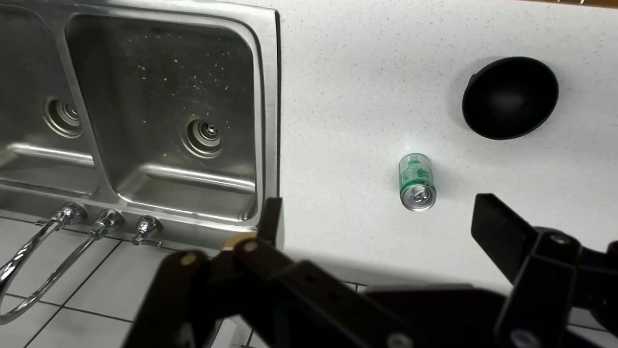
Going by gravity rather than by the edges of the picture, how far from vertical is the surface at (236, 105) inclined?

about 85°

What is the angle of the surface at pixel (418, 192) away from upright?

about 85°

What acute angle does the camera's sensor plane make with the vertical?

about 56°

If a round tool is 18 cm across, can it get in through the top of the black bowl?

no

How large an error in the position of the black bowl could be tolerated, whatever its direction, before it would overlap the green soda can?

about 9 cm

